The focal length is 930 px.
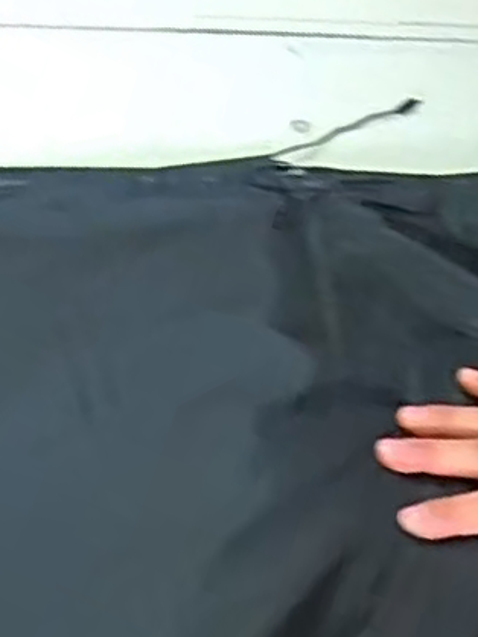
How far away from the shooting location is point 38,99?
2.003 feet

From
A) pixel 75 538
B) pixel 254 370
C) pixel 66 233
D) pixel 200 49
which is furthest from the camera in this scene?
pixel 200 49

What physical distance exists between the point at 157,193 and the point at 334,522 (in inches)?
8.47

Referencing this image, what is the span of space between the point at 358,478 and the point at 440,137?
0.269 m

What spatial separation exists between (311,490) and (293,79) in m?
0.316

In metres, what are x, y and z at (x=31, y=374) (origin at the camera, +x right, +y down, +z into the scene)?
(-0.103, 0.027, 0.464)

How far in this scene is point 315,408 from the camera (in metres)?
0.471

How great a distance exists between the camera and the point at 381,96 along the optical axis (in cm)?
64.3

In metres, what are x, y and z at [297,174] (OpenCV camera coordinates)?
(0.037, -0.090, 0.575)

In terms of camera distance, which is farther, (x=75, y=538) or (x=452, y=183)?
(x=452, y=183)

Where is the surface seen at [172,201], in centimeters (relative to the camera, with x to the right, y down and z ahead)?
(-3.9, -6.9, 54.4)

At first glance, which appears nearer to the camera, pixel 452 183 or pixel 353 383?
pixel 353 383

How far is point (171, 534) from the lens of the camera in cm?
42.5

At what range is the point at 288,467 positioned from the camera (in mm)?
451

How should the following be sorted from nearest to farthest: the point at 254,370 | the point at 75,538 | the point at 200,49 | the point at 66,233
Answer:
the point at 75,538 < the point at 254,370 < the point at 66,233 < the point at 200,49

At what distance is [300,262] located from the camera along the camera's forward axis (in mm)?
533

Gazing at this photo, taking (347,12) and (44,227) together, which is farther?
(347,12)

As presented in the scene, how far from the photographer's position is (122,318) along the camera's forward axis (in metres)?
0.489

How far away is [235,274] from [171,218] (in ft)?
0.181

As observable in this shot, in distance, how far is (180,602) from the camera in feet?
1.354

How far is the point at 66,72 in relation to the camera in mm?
623

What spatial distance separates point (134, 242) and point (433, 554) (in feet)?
0.727

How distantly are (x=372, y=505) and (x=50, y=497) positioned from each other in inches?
5.79
